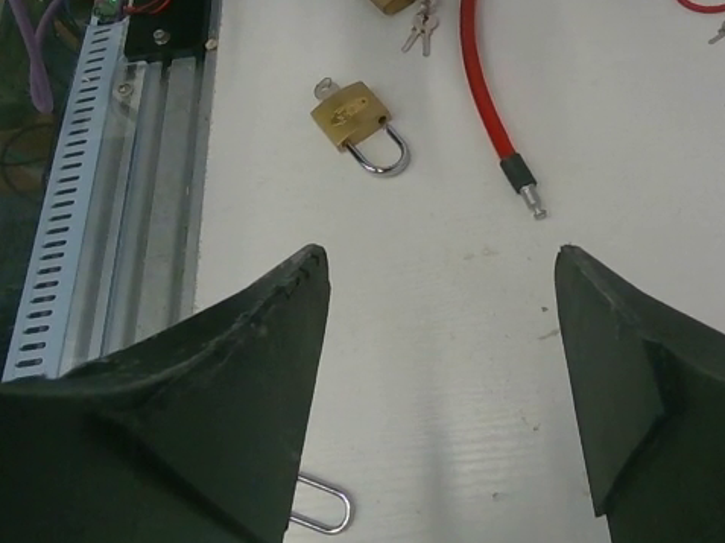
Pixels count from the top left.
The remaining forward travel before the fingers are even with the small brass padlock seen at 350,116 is 241 mm.
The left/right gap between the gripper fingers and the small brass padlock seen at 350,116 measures 73 mm left.
